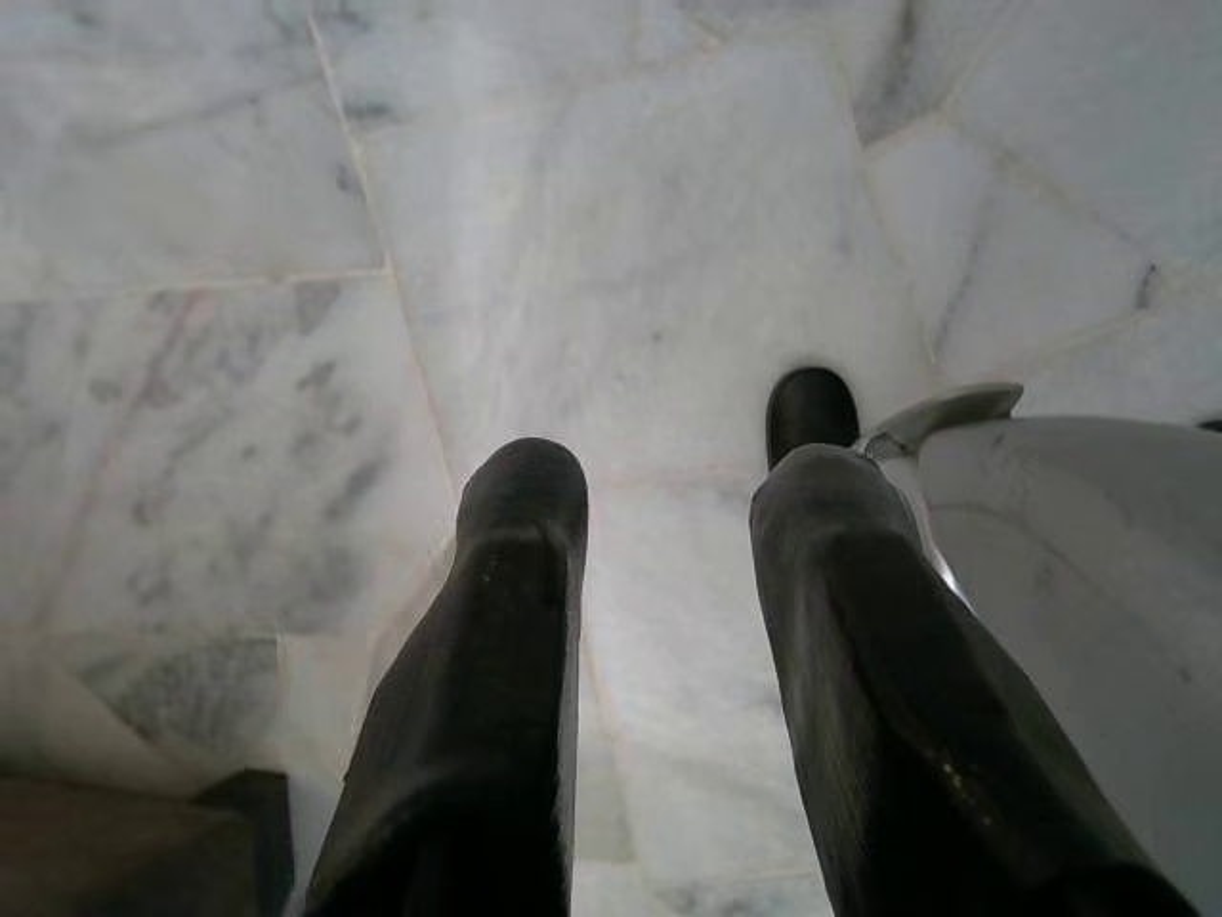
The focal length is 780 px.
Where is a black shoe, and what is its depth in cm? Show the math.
Position in the image: (812, 409)
Edge pixels: (768, 423), (853, 399)
Span in the image = √((853 - 768)² + (423 - 399)²) = 88 px
Actual span ≈ 6.6 cm
Depth = focal length × actual span / span in the image = 780 × 6.6 / 88 = 58.5 cm
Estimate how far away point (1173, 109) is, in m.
0.533
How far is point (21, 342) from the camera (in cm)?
67.7
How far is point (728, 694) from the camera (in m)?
0.648
